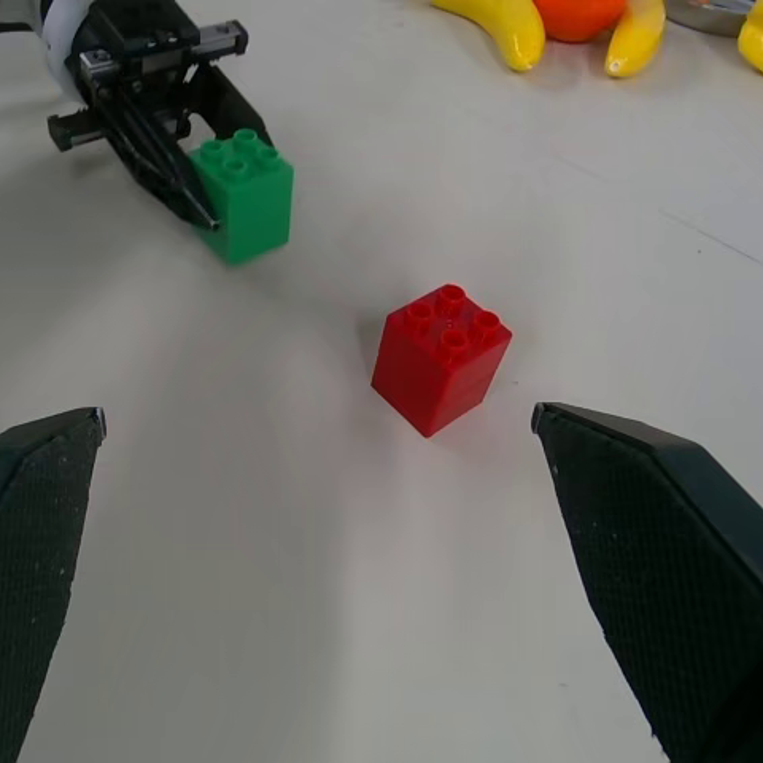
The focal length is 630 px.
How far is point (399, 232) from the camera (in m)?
0.313
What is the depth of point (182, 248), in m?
0.299
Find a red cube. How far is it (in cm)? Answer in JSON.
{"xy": [437, 358], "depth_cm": 20.6}
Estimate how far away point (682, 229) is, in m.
0.330
